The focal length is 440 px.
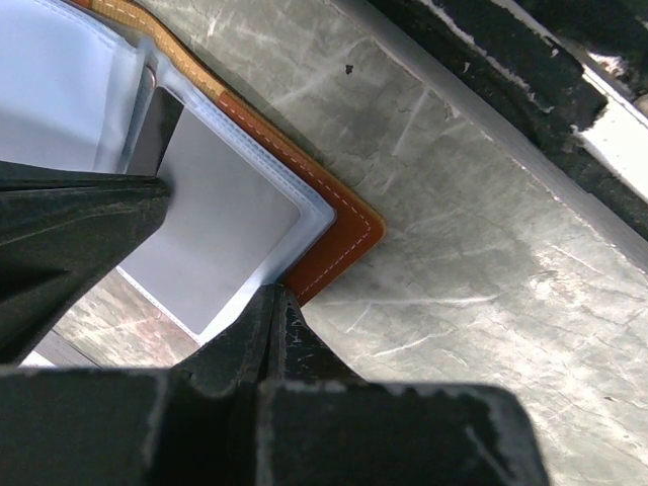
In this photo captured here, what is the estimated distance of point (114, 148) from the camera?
136 mm

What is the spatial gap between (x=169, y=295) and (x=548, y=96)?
5.54 inches

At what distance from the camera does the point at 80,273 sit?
0.399 feet

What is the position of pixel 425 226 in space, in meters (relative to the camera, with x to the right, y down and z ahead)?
(0.026, -0.004, 0.117)

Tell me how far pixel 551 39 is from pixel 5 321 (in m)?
0.139

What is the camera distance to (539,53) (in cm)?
8.5

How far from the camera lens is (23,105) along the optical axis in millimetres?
137

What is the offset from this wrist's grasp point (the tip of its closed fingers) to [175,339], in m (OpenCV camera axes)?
(-0.056, 0.028, 0.057)

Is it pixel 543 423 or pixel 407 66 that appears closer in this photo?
pixel 407 66

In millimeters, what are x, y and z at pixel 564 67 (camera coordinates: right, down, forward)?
(45, -33, 85)

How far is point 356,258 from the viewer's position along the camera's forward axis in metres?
0.128

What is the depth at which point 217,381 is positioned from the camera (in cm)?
7.2

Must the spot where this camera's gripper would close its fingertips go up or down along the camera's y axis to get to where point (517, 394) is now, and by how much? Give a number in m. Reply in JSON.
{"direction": "down", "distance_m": 0.027}

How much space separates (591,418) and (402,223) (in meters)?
0.078

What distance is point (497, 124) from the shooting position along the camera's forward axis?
0.096 meters

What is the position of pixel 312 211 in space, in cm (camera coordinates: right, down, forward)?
(-0.3, -0.9, 12.2)

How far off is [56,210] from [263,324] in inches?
2.28

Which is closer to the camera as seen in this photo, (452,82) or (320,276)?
(452,82)

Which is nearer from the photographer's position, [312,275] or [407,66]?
[407,66]

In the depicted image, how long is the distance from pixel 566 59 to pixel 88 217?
114 mm

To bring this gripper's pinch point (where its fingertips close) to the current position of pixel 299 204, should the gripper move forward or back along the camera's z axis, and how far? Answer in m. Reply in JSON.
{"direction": "back", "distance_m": 0.026}

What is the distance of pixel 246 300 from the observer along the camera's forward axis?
0.153m

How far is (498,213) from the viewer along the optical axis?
10.7 centimetres

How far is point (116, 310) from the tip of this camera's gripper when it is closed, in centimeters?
11.4
